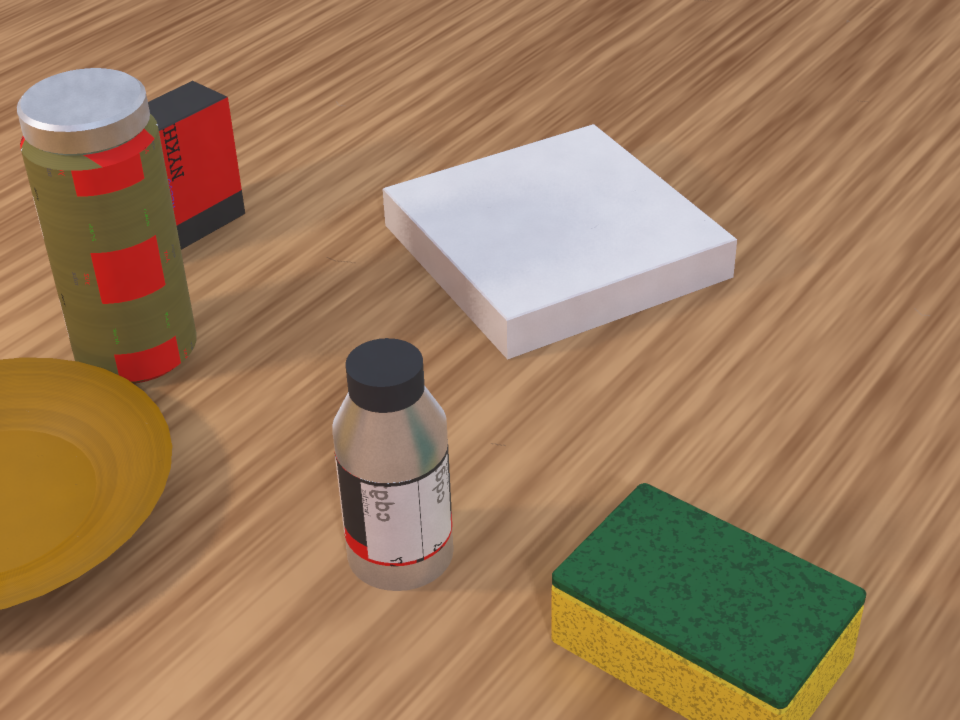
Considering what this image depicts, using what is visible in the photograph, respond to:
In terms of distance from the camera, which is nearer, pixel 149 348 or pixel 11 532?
pixel 11 532

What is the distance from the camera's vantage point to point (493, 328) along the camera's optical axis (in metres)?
0.73

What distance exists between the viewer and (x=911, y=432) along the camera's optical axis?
2.222 ft

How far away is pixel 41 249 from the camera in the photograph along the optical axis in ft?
2.67

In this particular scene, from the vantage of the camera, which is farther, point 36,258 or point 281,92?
point 281,92

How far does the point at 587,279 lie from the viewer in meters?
0.73

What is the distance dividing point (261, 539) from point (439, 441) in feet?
0.36

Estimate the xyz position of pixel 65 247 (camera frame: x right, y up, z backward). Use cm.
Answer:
(-19.0, 5.2, -66.5)

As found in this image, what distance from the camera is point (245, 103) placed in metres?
0.94

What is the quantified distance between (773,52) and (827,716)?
0.55 m

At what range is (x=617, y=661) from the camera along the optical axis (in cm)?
56.1

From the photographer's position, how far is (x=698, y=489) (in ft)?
2.14

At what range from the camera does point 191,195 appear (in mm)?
798

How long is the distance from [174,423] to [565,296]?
0.20 m

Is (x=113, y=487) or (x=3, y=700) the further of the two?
(x=113, y=487)

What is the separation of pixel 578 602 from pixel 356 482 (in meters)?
0.10

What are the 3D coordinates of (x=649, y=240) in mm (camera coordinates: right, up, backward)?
(89, 63, -760)
